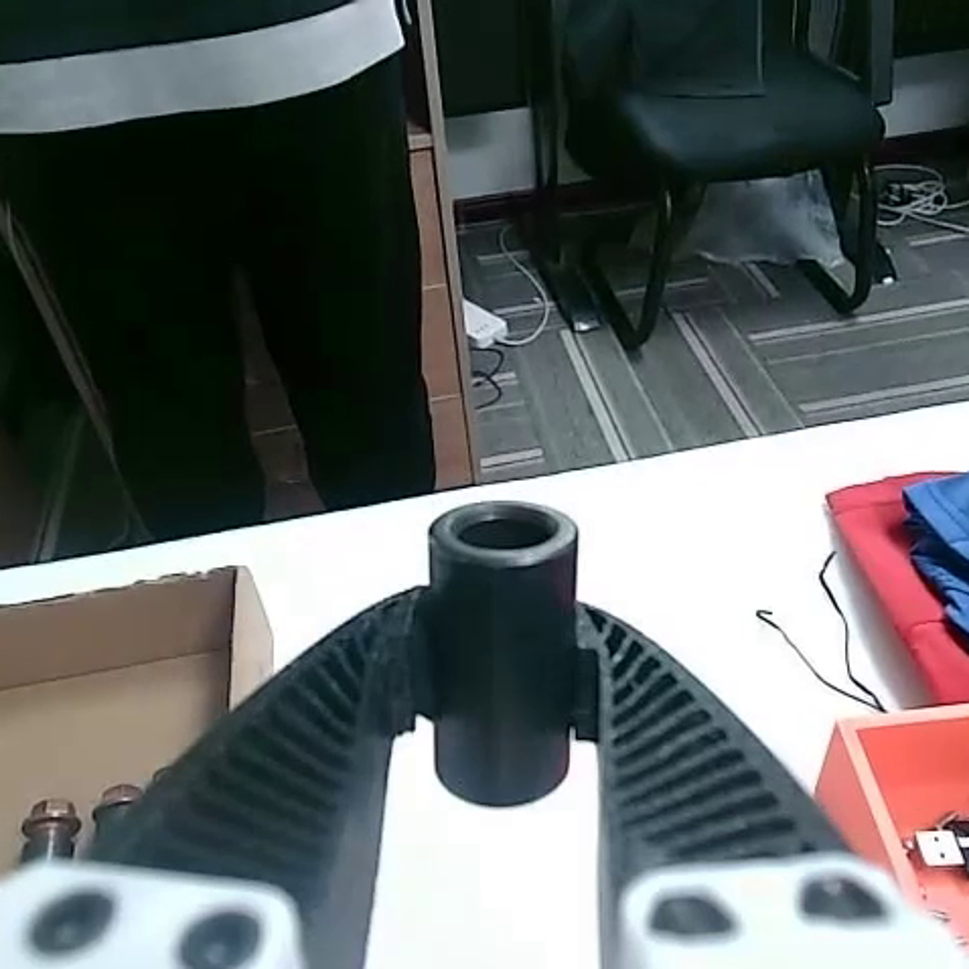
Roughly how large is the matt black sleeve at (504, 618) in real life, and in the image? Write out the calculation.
True size ≈ 4.8 cm
Edge pixels: (504, 501), (504, 805)
Size in pixels = 805 - 501 = 304 px
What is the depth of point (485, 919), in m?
0.323
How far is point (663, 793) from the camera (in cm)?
9.5
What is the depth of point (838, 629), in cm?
40.1
